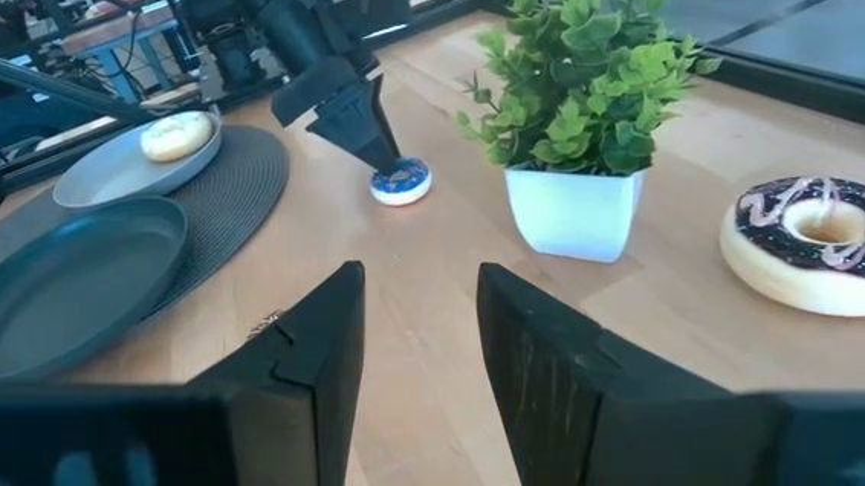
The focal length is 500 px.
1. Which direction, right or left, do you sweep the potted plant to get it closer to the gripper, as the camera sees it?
Left
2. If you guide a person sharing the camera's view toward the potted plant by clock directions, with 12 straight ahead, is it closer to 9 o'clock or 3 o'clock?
3 o'clock
